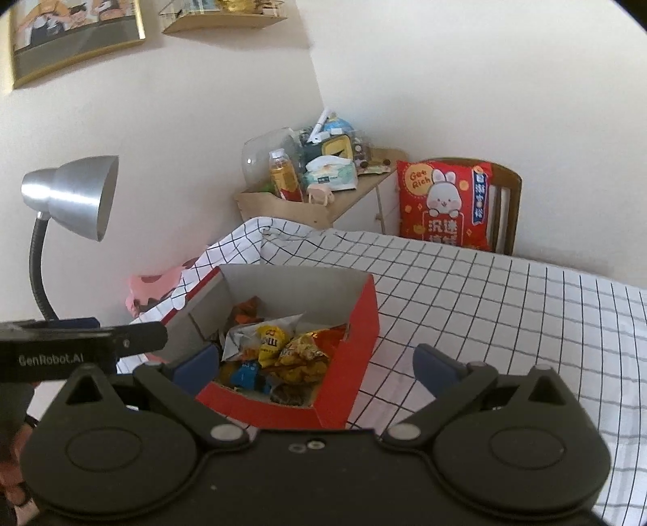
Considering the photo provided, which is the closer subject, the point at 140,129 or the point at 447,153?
the point at 140,129

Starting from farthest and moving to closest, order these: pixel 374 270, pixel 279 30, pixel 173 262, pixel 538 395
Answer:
pixel 279 30, pixel 173 262, pixel 374 270, pixel 538 395

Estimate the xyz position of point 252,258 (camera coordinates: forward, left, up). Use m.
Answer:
(0.675, 0.149, 0.041)

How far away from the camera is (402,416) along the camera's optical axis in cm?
32.1

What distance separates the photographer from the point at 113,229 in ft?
2.052

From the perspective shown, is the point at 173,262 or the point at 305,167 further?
the point at 305,167

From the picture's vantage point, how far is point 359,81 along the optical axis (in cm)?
102.4

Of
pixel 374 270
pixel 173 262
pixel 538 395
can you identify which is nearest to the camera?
pixel 538 395

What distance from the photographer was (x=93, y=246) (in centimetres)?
58.9

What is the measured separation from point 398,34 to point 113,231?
114.4cm

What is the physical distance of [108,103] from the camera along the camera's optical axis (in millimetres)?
522

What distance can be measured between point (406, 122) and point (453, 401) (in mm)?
1197

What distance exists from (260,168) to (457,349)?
2.351ft

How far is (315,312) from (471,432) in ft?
1.396

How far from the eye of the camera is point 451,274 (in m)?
0.512

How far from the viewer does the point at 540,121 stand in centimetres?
71.9

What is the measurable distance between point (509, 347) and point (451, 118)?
915mm

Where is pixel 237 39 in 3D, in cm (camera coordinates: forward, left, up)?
(75.6, 27.2, 79.8)

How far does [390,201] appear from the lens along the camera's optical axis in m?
1.043

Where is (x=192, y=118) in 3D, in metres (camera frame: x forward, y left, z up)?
(0.731, 0.362, 0.456)

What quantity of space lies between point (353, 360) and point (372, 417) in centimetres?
7.6

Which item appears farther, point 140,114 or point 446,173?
point 446,173

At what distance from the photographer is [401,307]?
1.570 ft
